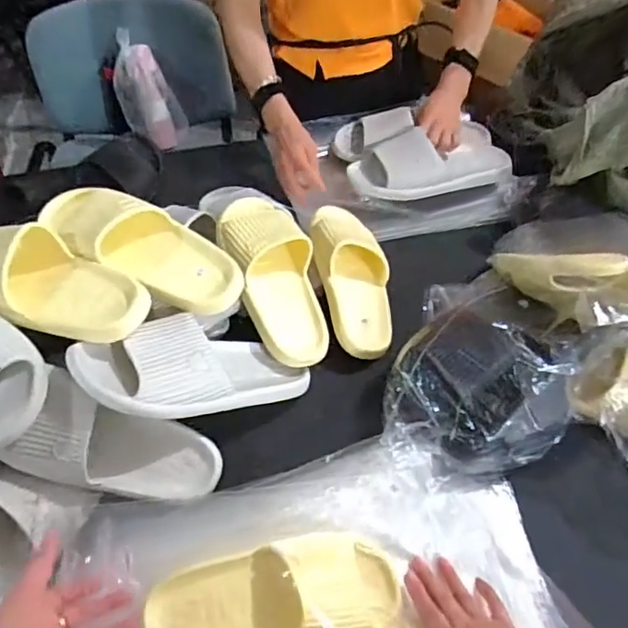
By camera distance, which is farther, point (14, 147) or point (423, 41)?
point (14, 147)

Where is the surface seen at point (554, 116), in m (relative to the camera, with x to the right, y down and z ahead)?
(0.431, -0.353, 0.998)

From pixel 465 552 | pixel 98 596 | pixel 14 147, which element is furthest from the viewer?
pixel 14 147

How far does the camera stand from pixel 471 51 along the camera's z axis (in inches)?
37.82

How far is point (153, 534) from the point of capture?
1.985 ft

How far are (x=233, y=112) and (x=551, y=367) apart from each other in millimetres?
1222

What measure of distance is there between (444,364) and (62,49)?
1.343m

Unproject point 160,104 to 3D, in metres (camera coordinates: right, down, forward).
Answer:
(-0.388, -0.532, 1.452)

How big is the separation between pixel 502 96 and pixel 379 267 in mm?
496

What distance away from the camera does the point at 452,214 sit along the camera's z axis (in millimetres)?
951

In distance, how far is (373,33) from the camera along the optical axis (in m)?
0.963

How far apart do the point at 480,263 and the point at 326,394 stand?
330 mm

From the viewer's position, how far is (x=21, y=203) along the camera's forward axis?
2.793ft

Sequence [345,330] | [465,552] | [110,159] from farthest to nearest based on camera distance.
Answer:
1. [110,159]
2. [345,330]
3. [465,552]

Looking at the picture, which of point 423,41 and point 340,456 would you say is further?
point 423,41

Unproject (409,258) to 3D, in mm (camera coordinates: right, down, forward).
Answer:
(156, -90, 910)

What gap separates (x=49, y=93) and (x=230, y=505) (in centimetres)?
132.5

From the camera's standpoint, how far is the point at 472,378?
25.20 inches

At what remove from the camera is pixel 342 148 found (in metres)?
1.000

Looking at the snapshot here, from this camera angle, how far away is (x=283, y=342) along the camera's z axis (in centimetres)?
72.4

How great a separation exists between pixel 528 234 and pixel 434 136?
0.808 feet

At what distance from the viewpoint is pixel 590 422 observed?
0.701 m

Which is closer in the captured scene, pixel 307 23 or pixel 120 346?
pixel 120 346
